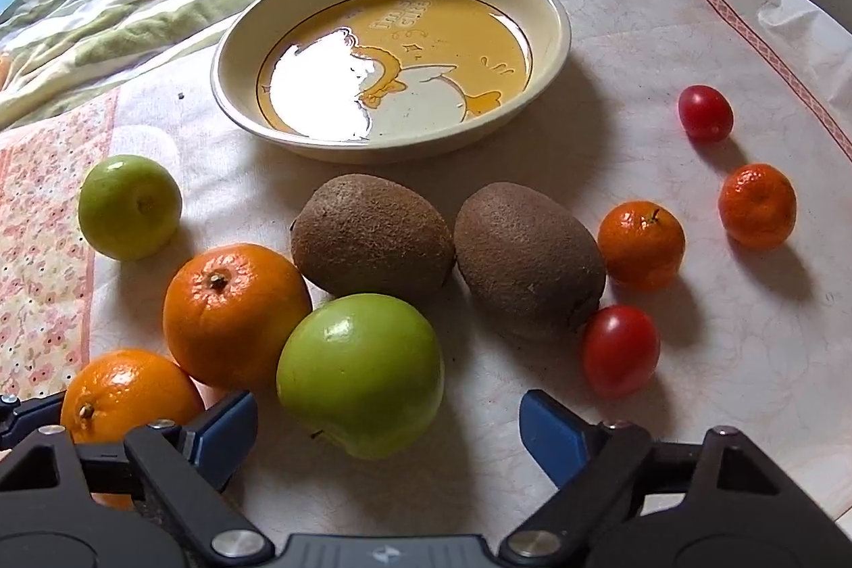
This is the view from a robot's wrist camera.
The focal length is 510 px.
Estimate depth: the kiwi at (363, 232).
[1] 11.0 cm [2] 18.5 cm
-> 2
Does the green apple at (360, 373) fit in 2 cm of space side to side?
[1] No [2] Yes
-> 1
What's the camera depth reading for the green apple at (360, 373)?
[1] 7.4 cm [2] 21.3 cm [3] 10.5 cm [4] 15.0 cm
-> 4
